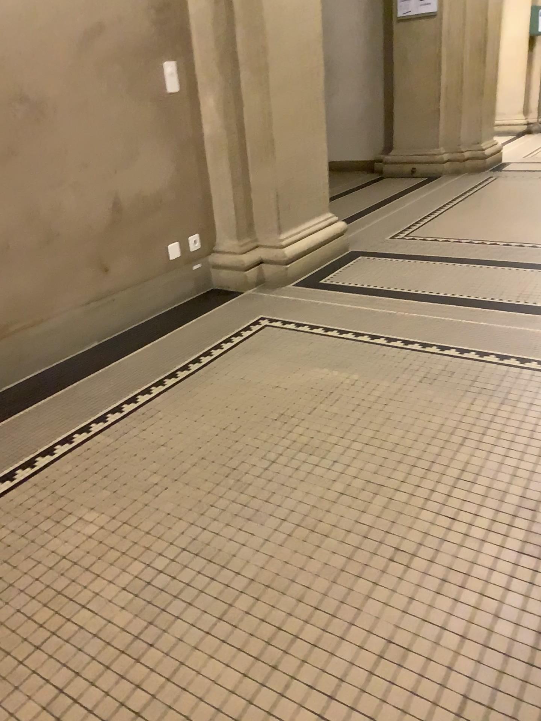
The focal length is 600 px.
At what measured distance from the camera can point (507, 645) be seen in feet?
4.06

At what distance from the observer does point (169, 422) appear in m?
2.19

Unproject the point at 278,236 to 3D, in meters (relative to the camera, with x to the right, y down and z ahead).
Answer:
(0.06, -0.71, 3.65)

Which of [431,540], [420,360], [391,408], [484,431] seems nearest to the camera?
[431,540]

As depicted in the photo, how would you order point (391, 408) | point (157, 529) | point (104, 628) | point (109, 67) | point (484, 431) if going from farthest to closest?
point (109, 67)
point (391, 408)
point (484, 431)
point (157, 529)
point (104, 628)

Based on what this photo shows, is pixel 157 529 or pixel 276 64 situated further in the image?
pixel 276 64

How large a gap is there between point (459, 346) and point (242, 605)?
158 cm

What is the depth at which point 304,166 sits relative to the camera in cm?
361

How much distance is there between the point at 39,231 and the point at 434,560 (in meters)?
2.11

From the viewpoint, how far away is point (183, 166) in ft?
10.8

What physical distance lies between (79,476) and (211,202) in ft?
6.77

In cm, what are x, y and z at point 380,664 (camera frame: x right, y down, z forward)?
(23, 64, 122)

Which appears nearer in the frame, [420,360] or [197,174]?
[420,360]

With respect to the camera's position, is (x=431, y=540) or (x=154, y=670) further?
(x=431, y=540)

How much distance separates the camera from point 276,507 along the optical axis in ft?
5.60

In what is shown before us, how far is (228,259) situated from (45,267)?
1.15 metres

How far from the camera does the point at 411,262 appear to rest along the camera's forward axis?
3.78m

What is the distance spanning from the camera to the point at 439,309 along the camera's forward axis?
296cm

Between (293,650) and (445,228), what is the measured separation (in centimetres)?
377

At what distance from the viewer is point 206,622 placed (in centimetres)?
135

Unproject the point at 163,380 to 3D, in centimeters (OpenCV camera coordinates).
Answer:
(-44, 12, 250)

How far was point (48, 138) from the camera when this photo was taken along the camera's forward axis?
8.48 feet

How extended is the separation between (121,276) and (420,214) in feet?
9.32
